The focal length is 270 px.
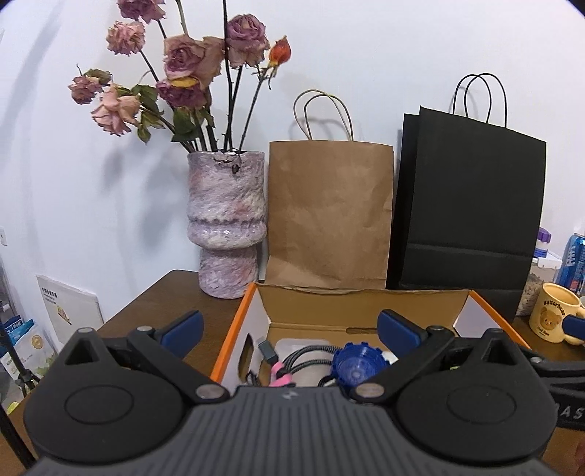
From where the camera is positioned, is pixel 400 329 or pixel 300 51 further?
pixel 300 51

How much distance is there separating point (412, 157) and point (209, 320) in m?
0.381

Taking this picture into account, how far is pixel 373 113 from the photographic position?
1.374 ft

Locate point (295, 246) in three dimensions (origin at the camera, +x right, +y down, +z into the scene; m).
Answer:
(0.006, 0.003, 0.449)

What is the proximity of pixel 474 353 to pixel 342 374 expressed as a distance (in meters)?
0.161

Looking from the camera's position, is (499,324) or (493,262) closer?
(499,324)

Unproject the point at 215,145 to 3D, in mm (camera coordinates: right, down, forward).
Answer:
(-113, -148, 379)

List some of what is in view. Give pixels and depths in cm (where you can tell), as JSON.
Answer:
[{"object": "black paper bag", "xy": [472, 205], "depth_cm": 33.5}, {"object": "pink clip", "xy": [282, 375], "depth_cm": 21.2}, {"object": "brown paper bag", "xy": [329, 212], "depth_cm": 41.9}, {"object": "braided cable", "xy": [314, 348]}]

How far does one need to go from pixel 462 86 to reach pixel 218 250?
526 mm

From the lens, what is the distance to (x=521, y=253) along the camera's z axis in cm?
33.1

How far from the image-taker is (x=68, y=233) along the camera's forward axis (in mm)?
618

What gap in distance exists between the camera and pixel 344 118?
16.95 inches

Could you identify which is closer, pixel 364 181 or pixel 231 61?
pixel 231 61

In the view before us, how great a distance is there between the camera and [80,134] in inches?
20.40

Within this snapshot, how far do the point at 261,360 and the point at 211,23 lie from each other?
601mm

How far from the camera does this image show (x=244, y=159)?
1.225 ft

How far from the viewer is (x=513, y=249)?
1.092 ft

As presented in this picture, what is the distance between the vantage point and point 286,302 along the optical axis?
0.362m
